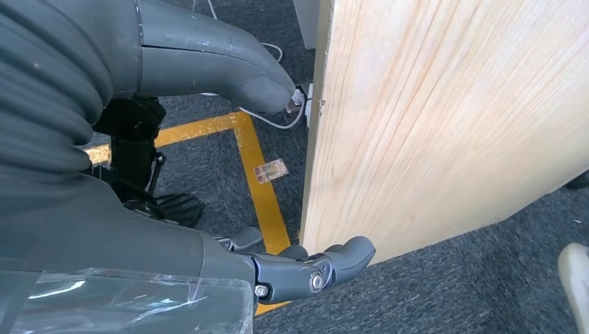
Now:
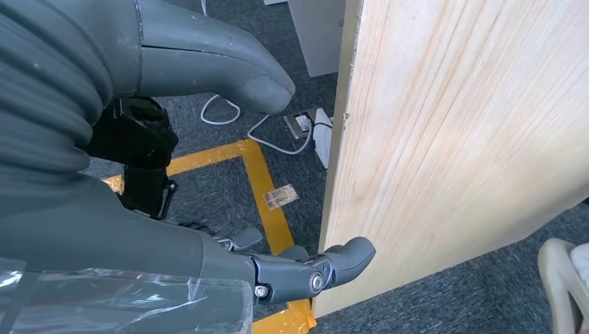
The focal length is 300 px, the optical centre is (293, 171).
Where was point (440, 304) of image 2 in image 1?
[418, 279]
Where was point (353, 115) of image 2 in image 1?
[330, 102]
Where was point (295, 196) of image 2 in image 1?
[285, 171]
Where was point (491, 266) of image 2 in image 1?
[470, 244]
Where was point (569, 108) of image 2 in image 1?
[549, 99]
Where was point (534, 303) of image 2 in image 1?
[507, 280]
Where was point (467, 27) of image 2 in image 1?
[445, 18]
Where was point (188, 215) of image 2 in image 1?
[178, 186]
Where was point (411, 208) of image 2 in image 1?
[391, 190]
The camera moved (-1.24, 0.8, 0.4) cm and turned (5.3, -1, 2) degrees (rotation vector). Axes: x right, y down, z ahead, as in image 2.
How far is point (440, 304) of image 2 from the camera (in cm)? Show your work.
Match in image 1: (418, 279)
Lens distortion: small
Without the rotation = (418, 279) rotated by (-5.3, 1, -2) degrees = (434, 308)
Disparity in x = 434 - 440 = -6 px, too small to triangulate
Depth by eye ~ 68.5 cm
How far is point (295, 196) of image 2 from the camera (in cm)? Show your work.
Match in image 1: (285, 171)
Lens distortion: small
Without the rotation = (285, 171) rotated by (-5.3, 1, -2) degrees = (291, 199)
Disparity in x = 291 - 295 = -4 px, too small to triangulate
Depth by eye ~ 84.6 cm
